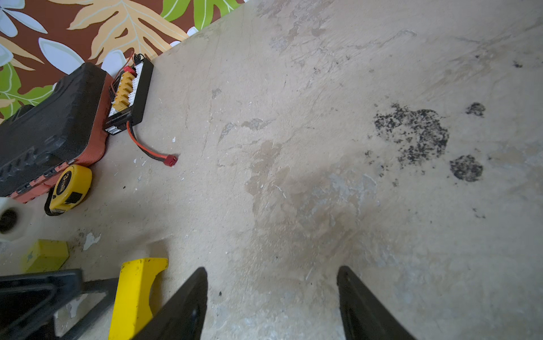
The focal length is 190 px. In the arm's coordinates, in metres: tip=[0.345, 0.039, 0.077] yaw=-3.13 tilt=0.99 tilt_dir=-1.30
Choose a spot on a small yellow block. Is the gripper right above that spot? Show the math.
Small yellow block: pixel (45, 255)
Where the gripper would land: (300, 276)
Gap right in the picture ≈ -0.311 m
Gap up in the picture ≈ 0.024 m
Picture right, in the arm's axes = (cos(yaw), sin(yaw)) = (cos(-3.13), sin(-3.13)) = (-1.000, -0.012)
Picture up, in the arm's axes = (-sin(yaw), cos(yaw)) = (0.012, -1.000)
Move = gap right × picture right + gap up × picture up = -0.311 × (-1.000, -0.012) + 0.024 × (0.012, -1.000) = (0.311, -0.020) m
New position = tip + move = (0.345, 0.039) + (0.311, -0.020) = (0.656, 0.019) m
Distance to move = √(0.311² + (-0.020)²) = 0.312 m
Lined up (within 0.02 m)? 0.312 ≥ 0.02, so no
